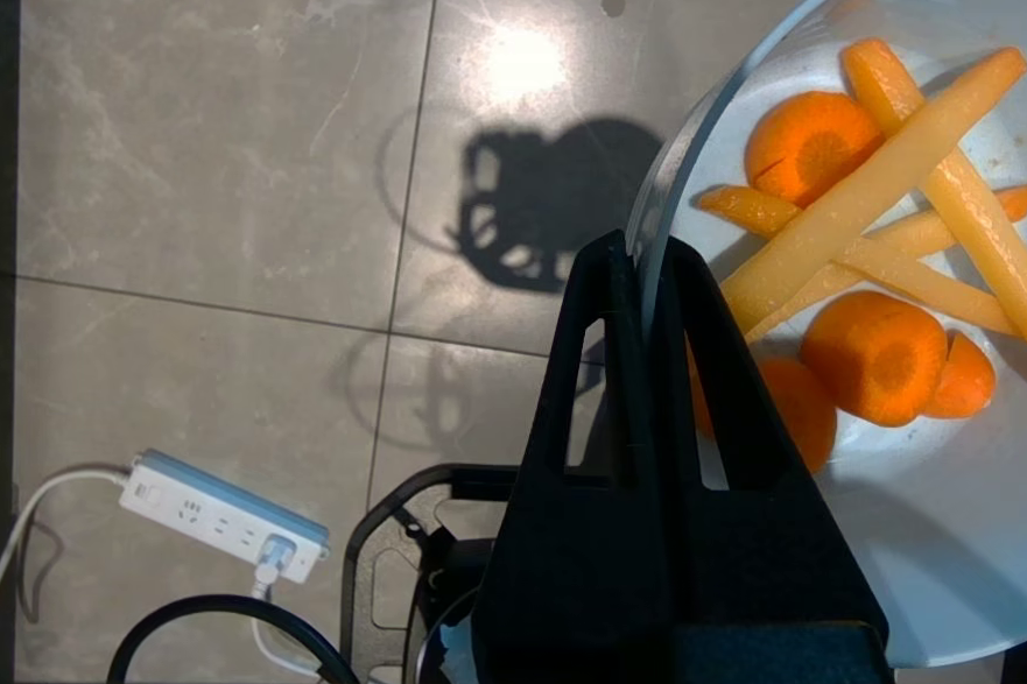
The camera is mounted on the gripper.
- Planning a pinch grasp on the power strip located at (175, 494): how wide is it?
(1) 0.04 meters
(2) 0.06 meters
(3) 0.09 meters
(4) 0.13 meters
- 2
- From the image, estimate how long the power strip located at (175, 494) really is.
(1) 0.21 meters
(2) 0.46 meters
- 1
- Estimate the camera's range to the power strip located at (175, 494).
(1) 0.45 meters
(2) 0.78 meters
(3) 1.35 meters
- 2
